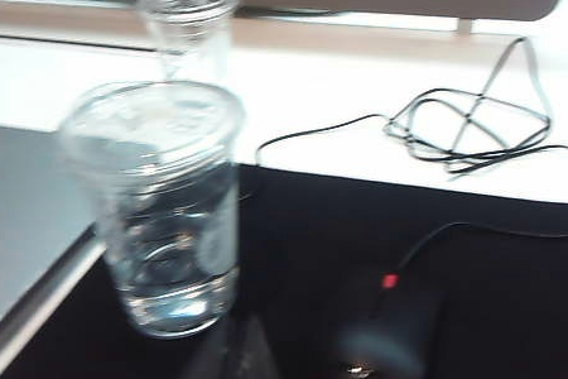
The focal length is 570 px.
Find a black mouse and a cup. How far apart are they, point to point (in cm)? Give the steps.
Black mouse: pixel (367, 364), depth: about 26.9 cm
Cup: pixel (145, 144), depth: about 27.1 cm
Difference across the image: about 14.6 cm
Depth difference = 27.1 - 26.9 = 0.2 cm
Straight-line distance = sqrt(difference across the image^2 + depth difference^2) = sqrt(14.6^2 + 0.2^2) = 14.6 cm
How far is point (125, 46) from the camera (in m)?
0.726
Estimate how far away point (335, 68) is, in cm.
63.7
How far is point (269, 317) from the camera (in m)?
0.331
